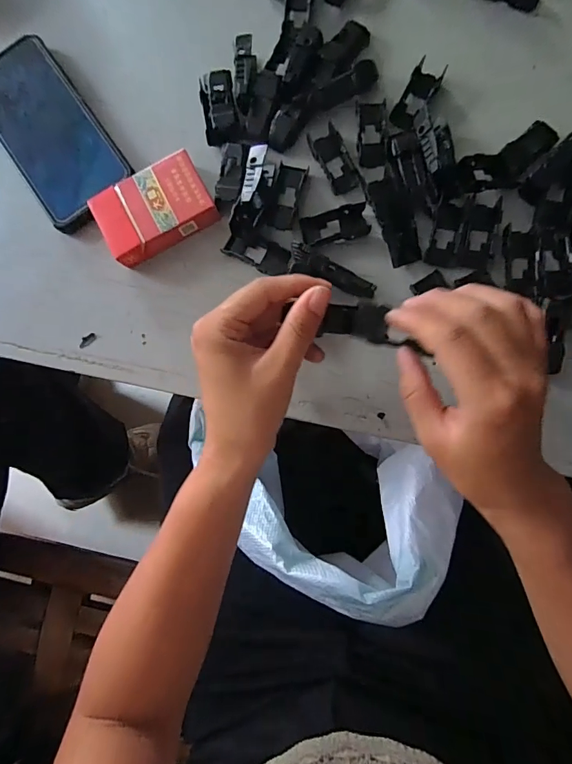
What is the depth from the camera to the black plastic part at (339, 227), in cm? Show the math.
Edge pixels: (301, 234), (366, 220)
True size across the line of sight: about 5.3 cm
Size in pixels = sqrt((366 - 301)^2 + (234 - 220)^2) = 66 px
Focal length: about 420 px
Distance from the camera = focal length * true size / size in pixels = 420 * 5.3 / 66 = 33.7 cm
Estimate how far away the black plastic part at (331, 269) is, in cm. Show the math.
Edge pixels: (291, 256), (376, 288)
True size across the line of sight: about 7.0 cm
Size in pixels = sqrt((376 - 291)^2 + (288 - 256)^2) = 91 px
Distance from the camera = focal length * true size / size in pixels = 420 * 7.0 / 91 = 32.3 cm
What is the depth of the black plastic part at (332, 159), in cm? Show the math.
Edge pixels: (328, 123), (363, 190)
True size across the line of sight: about 6.0 cm
Size in pixels = sqrt((363 - 328)^2 + (190 - 123)^2) = 76 px
Distance from the camera = focal length * true size / size in pixels = 420 * 6.0 / 76 = 33.2 cm
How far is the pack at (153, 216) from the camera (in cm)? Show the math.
Edge pixels: (102, 236), (203, 182)
True size across the line of sight: about 9.1 cm
Size in pixels = sqrt((203 - 102)^2 + (236 - 182)^2) = 115 px
Distance from the camera = focal length * true size / size in pixels = 420 * 9.1 / 115 = 33.2 cm
